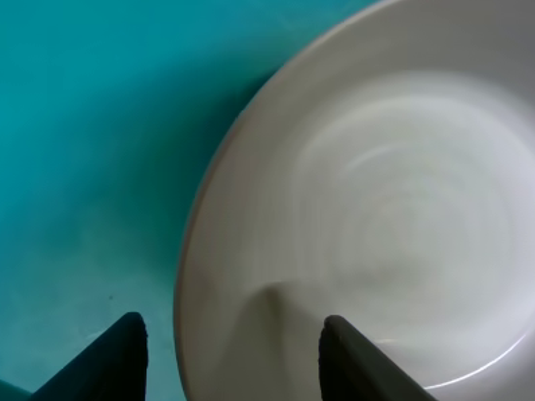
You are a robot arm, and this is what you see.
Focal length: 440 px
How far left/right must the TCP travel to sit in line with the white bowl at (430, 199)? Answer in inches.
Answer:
Relative to the jaws, the side-to-side position of the white bowl at (430, 199) is 2.1 inches to the right.
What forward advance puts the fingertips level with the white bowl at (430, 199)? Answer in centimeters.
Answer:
Counting only the direction the gripper points, the white bowl at (430, 199) is ahead of the jaw tips by 3.4 centimeters.
